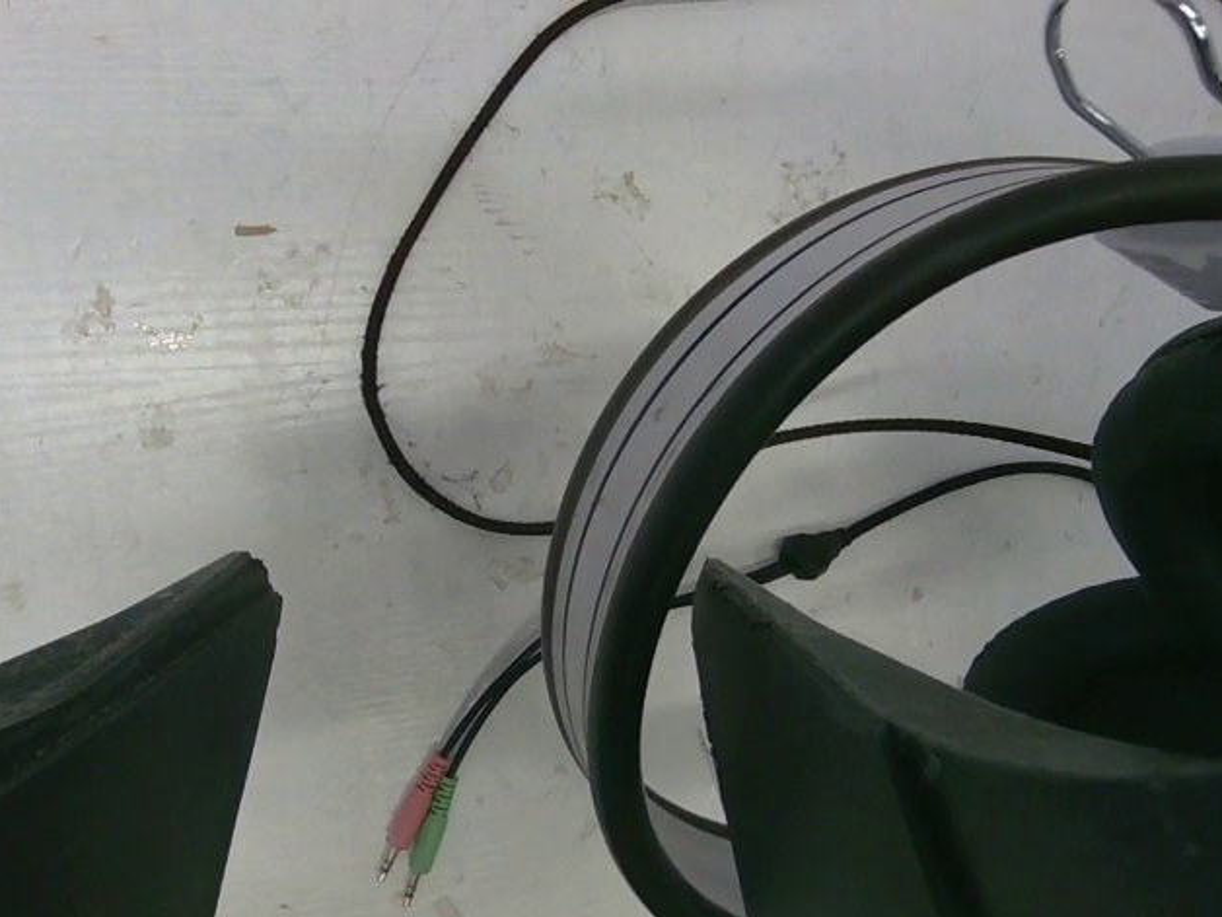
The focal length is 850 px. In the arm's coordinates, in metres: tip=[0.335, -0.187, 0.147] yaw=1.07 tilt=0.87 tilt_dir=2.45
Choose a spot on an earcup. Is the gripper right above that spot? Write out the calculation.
Earcup: pixel (1217, 427)
Where the gripper would land: (404, 511)
Gap right in the picture ≈ 0.117 m
Gap up in the picture ≈ 0.026 m
Picture right, in the arm's axes = (cos(yaw), sin(yaw)) = (cos(1.07), sin(1.07)) = (0.480, 0.877)
Picture up, in the arm's axes = (-sin(yaw), cos(yaw)) = (-0.877, 0.480)
Move = gap right × picture right + gap up × picture up = 0.117 × (0.480, 0.877) + 0.026 × (-0.877, 0.480) = (0.033, 0.115) m
Target = tip + move = (0.335, -0.187) + (0.033, 0.115) = (0.368, -0.072) m
Length of the move = √(0.033² + 0.115²) = 0.120 m
Lined up (within 0.02 m)? 0.120 ≥ 0.02, so no
